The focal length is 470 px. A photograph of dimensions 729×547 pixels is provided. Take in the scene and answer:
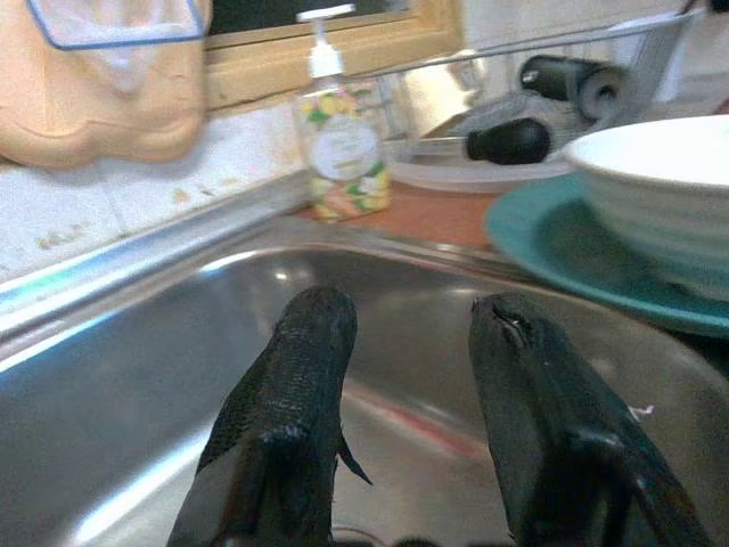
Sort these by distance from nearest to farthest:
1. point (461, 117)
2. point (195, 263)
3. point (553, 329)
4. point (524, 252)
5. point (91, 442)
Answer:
point (553, 329) < point (524, 252) < point (91, 442) < point (195, 263) < point (461, 117)

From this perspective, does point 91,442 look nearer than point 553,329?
No

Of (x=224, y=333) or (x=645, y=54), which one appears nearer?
(x=224, y=333)

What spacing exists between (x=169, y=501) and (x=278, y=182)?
31.7 cm

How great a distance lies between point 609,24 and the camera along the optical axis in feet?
2.319

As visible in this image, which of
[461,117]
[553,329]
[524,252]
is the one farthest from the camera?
[461,117]

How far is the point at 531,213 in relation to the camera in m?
0.282

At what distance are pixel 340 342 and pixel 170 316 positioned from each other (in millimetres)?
308

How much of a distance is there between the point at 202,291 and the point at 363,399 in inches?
6.64

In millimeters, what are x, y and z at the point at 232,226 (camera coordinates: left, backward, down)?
(131, -438, -47)

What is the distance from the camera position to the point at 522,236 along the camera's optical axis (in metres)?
0.253

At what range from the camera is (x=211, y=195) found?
0.462 metres

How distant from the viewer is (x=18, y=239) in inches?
14.01

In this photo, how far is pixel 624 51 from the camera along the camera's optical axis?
55.1 centimetres

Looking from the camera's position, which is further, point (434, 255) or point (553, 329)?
point (434, 255)

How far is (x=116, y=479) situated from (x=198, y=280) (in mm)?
159

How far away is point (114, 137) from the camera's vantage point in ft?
1.232

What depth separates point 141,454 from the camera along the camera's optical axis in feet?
1.159

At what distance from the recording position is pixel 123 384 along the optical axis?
0.337m

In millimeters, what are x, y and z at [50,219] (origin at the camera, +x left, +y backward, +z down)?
(259, -368, -45)

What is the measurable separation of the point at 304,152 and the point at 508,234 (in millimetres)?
236

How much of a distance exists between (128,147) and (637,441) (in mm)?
427

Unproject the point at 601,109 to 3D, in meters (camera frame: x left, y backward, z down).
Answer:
(-0.260, -0.509, -0.185)
